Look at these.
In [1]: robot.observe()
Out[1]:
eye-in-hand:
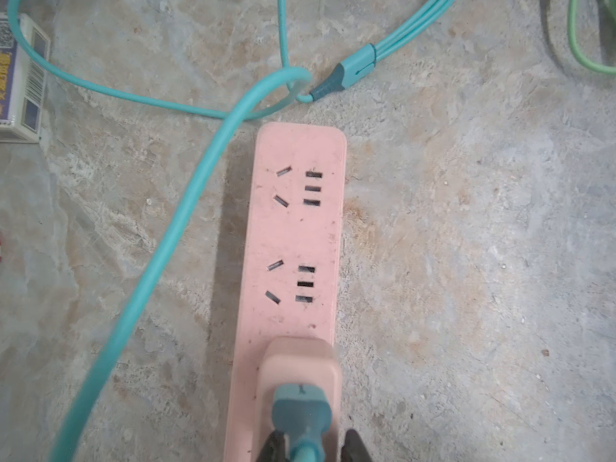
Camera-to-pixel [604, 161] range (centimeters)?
18.4

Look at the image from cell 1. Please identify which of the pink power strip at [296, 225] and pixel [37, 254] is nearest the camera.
pink power strip at [296, 225]

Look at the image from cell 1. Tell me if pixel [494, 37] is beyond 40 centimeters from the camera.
no

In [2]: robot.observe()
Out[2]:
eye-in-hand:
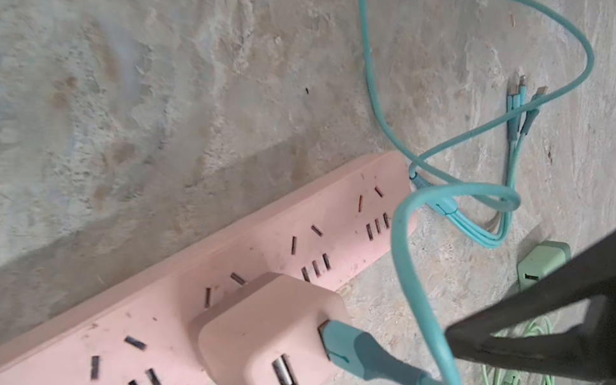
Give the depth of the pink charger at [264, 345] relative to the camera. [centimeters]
12.6

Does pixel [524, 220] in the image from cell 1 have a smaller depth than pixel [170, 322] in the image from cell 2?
no

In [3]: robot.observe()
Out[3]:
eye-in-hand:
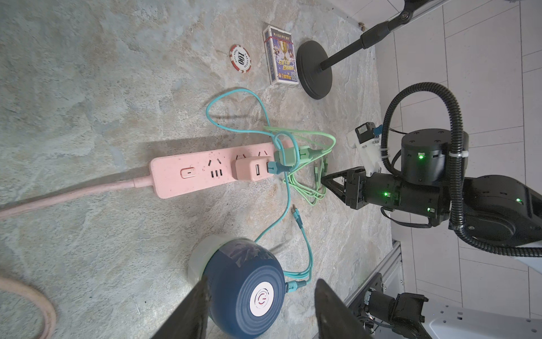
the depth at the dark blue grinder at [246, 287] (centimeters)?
17.1

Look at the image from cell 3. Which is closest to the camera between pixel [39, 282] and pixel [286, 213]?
pixel [39, 282]

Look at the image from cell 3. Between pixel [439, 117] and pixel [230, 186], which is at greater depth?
pixel [439, 117]

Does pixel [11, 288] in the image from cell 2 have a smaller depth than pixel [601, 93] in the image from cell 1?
yes

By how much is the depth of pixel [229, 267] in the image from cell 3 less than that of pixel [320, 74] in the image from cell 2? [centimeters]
4.2

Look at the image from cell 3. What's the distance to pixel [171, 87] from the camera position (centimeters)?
24.1

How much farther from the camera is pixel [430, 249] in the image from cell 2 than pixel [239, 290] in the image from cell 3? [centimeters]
10.5

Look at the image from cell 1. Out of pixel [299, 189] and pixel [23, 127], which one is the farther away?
pixel [23, 127]

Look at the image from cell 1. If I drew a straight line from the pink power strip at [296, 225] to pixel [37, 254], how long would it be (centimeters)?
13.6

